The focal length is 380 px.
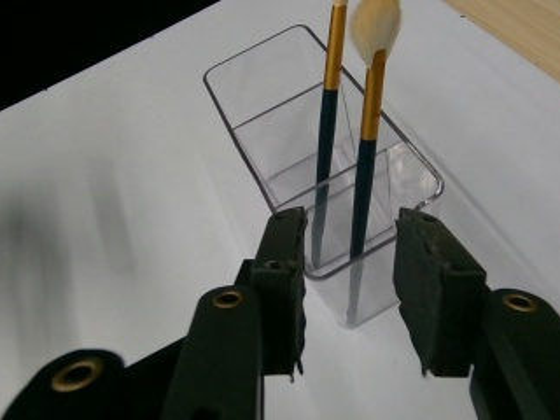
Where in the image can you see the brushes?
(366,132)

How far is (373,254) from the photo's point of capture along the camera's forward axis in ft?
0.469

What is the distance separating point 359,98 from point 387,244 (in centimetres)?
7.4

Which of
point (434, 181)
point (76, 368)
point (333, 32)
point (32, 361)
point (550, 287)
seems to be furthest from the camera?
point (32, 361)

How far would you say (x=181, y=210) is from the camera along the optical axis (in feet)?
0.981

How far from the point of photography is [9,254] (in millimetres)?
328

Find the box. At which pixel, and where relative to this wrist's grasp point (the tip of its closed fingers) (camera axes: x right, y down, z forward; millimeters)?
(328,188), offset (4, -17, 62)

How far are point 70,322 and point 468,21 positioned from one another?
39.4 centimetres

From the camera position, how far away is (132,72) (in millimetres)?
403

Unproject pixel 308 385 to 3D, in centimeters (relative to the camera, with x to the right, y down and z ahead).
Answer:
(1.6, 9.8, 21.0)

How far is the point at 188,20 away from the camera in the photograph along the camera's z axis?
1.393 ft

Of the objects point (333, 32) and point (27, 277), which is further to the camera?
point (27, 277)

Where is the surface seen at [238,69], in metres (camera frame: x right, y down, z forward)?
(-0.021, -0.075, 0.204)

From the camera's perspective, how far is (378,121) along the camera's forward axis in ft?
0.508

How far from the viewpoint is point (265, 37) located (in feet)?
1.233

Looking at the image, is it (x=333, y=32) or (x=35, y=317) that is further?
(x=35, y=317)

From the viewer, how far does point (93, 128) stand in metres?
0.376

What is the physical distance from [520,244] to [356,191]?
11.8 cm
